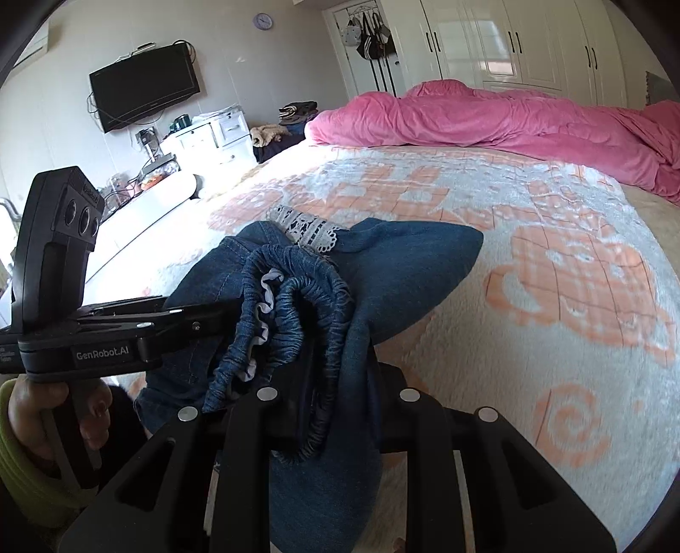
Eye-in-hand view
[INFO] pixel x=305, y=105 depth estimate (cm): 204
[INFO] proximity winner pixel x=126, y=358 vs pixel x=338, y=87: pixel x=126, y=358
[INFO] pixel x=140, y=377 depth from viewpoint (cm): 23
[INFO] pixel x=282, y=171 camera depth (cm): 71
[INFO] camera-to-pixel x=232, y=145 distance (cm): 148
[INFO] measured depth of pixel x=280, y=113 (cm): 208
